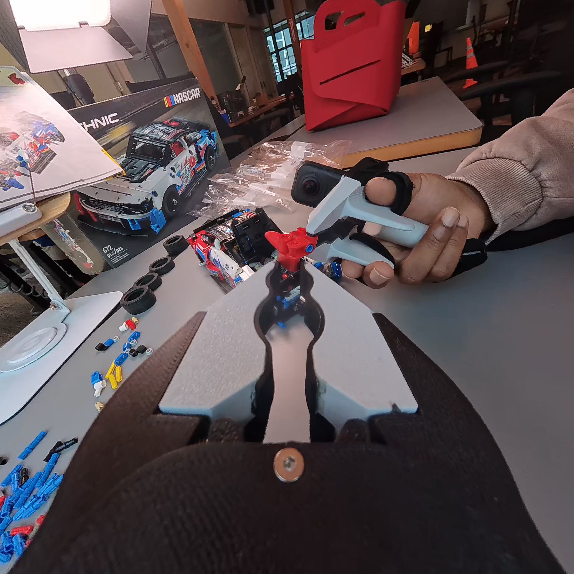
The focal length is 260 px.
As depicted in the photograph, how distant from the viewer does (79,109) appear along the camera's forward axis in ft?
1.486

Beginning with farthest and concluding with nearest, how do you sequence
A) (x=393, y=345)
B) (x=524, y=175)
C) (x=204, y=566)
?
(x=524, y=175)
(x=393, y=345)
(x=204, y=566)

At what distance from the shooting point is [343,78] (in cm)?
80.6

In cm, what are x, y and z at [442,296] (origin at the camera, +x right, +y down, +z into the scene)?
(15.4, 0.9, 25.1)

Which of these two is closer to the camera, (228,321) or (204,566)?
(204,566)

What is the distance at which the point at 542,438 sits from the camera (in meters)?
0.150

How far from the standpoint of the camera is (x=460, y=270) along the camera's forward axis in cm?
20.8

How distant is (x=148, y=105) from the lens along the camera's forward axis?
52.4 cm

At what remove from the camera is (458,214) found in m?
0.189

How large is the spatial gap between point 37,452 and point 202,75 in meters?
4.702

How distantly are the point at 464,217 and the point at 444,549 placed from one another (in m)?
0.214

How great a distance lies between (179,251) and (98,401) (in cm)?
31.0

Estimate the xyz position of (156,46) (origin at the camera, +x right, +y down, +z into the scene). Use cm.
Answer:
(-224.3, -412.6, 449.7)

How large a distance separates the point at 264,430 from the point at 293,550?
174 mm

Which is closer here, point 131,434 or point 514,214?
point 131,434

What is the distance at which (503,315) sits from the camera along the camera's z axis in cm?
21.8

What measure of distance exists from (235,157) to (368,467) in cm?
113.6

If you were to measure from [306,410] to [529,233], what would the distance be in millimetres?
303

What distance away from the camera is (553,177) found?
0.238 meters

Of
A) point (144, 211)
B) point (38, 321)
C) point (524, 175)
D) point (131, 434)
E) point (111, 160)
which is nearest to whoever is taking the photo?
point (131, 434)

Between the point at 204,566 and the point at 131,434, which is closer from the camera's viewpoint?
the point at 204,566

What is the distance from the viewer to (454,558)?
0.039 m

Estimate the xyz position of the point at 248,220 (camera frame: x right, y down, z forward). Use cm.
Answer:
(-4.5, -7.8, 30.4)
